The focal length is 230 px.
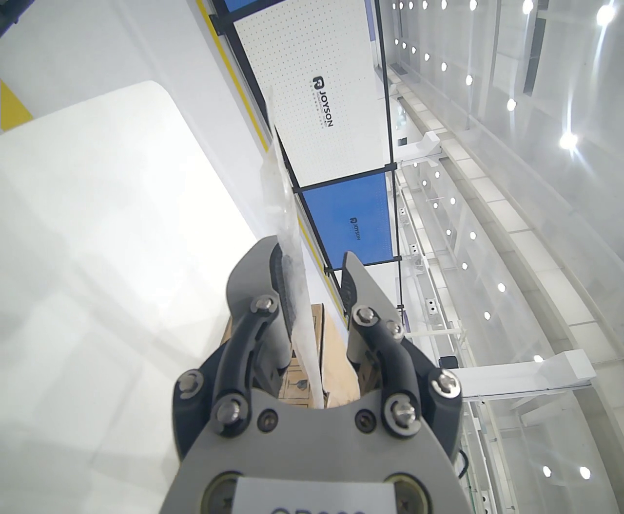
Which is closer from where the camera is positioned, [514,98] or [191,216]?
[191,216]

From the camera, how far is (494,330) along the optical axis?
613.6 centimetres

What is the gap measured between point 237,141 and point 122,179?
1.660 metres

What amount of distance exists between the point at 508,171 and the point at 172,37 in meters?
7.516

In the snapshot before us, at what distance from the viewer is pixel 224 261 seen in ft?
1.312

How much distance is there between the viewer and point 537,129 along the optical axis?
4.826 meters

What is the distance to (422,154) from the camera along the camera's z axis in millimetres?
7486

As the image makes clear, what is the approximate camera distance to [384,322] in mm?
86

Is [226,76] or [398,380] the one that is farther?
[226,76]

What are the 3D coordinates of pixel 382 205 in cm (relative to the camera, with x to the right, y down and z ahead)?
(72.0, -58.0, 263.7)

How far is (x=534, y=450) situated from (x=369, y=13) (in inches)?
338.24

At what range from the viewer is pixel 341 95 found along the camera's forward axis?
6.205 ft

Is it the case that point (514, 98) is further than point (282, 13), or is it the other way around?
point (514, 98)

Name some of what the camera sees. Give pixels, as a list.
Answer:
- box (337, 349)
- tape (292, 272)

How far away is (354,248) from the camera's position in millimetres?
3154

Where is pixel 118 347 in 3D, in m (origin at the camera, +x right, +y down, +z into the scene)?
(-0.197, 0.089, 0.217)

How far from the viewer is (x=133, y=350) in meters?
0.231

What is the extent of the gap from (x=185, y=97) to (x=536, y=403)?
8.056 metres
